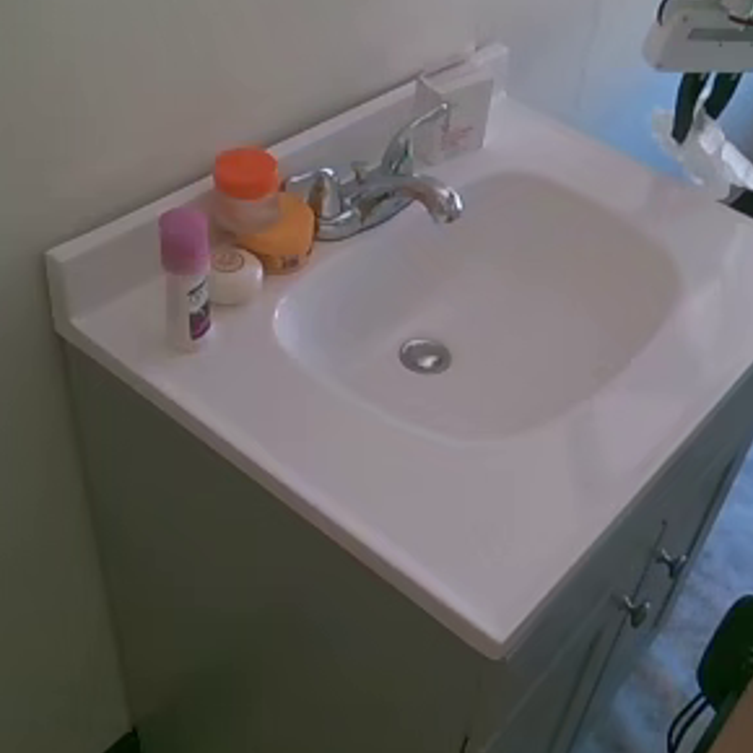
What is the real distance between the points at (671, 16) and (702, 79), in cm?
10.5
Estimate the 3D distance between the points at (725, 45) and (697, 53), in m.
0.036
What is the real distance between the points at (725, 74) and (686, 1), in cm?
11.7
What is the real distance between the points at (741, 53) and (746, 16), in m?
0.054
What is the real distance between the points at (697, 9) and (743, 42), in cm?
8.6
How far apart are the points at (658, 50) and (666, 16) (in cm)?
3.5
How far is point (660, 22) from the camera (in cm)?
107.6
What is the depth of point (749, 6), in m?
1.061
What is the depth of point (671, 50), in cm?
109.1
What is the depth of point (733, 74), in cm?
115.8
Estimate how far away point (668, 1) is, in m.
1.062
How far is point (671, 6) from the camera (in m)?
1.068
